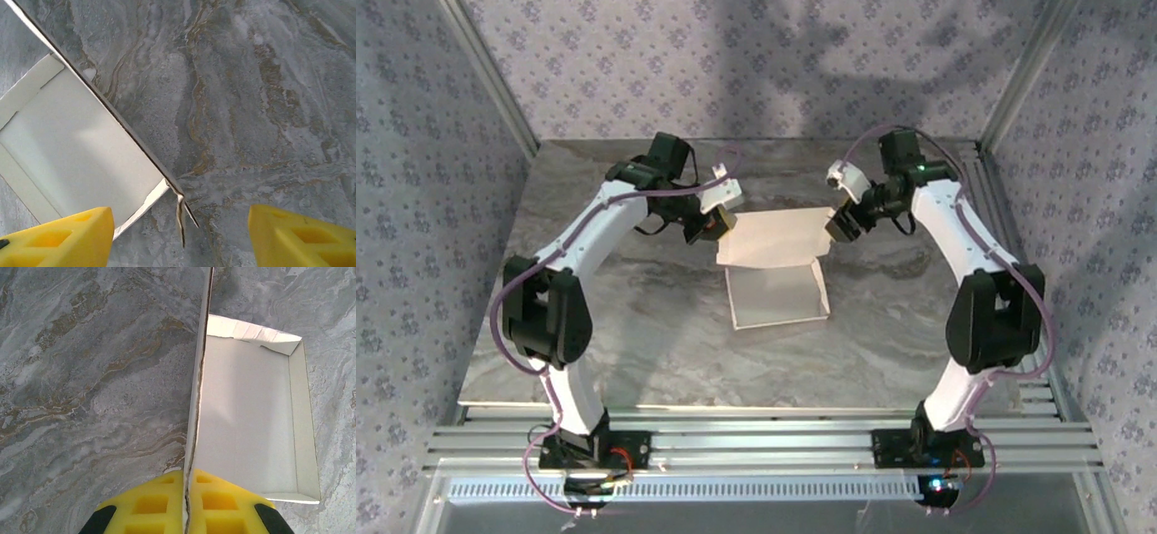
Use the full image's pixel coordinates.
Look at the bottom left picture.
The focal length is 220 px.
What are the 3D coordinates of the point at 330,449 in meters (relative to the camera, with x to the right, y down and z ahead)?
(0.190, 0.061, 0.274)

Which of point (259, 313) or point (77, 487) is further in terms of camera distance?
point (259, 313)

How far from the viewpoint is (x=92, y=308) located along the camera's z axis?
0.301 m

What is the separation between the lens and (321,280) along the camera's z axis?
34.2 cm

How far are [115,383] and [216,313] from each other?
17.4 cm

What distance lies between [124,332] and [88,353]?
56mm

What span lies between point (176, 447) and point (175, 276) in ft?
0.816

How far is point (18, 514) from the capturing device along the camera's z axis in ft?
0.762

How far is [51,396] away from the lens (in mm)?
267

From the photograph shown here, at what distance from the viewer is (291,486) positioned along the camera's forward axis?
0.248 metres

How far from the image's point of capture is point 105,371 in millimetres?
280

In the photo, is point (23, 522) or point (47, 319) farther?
point (47, 319)

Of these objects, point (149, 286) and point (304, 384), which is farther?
point (149, 286)

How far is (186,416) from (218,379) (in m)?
0.061

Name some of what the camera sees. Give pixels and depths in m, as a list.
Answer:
- grey marbled table (84, 378): 0.275 m
- paper box (250, 422): 0.262 m

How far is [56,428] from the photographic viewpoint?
25.8 centimetres

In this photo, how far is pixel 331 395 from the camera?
0.292 m

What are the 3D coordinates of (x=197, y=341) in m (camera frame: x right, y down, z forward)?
(0.022, -0.080, 0.296)
